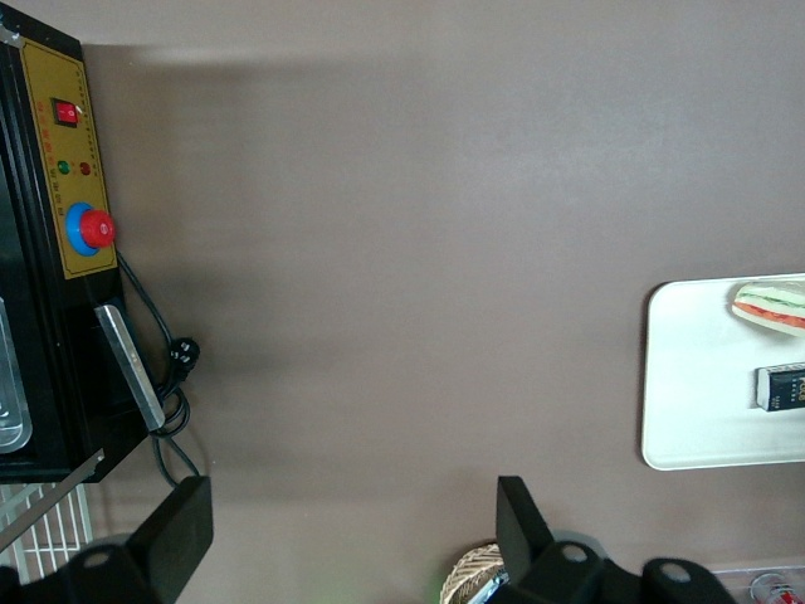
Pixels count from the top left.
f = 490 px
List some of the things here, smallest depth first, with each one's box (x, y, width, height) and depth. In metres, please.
1. sandwich: [732, 281, 73, 56], 0.553 m
2. white tray: [643, 273, 162, 198], 0.630 m
3. wicker basket: [440, 544, 67, 60], 0.641 m
4. white wire rack: [0, 484, 93, 100], 0.648 m

